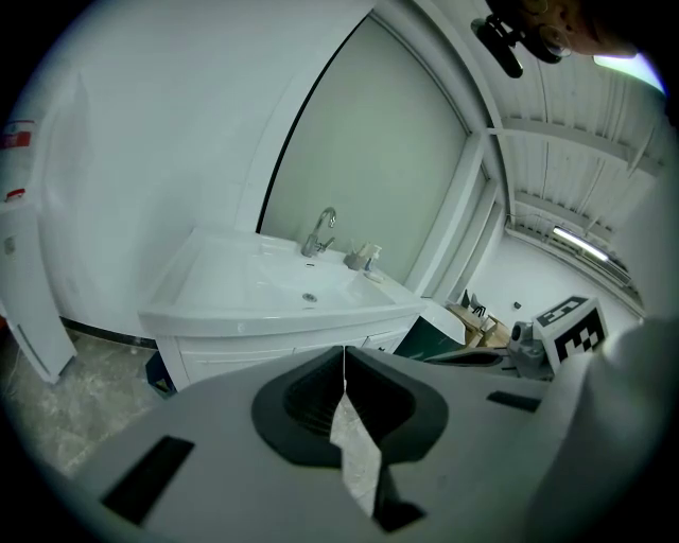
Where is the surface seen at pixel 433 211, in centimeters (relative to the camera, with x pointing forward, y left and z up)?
(147.6, -93.9, 60.6)

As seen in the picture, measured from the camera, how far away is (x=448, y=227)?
1.47 m

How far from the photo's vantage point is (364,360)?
3.42 inches

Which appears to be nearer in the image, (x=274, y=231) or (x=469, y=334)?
(x=274, y=231)

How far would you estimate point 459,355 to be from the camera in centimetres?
16.1

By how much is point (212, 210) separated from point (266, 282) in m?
0.38

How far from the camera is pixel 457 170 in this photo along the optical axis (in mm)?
1363

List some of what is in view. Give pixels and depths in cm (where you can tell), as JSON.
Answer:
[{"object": "basin", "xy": [285, 281], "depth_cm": 69.5}, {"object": "white panel", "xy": [25, 317]}]

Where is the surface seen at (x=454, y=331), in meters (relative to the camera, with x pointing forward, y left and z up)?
(1.296, -1.071, -0.589)

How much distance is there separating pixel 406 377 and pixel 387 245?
4.465ft

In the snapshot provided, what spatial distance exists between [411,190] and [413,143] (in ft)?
1.24

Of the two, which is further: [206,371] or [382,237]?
[382,237]

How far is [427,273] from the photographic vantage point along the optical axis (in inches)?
64.15

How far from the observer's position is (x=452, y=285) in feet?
7.23

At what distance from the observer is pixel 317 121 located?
2.184 ft

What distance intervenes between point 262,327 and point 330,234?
2.672 feet

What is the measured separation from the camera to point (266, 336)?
0.35 m

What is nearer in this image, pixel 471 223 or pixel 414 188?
pixel 414 188
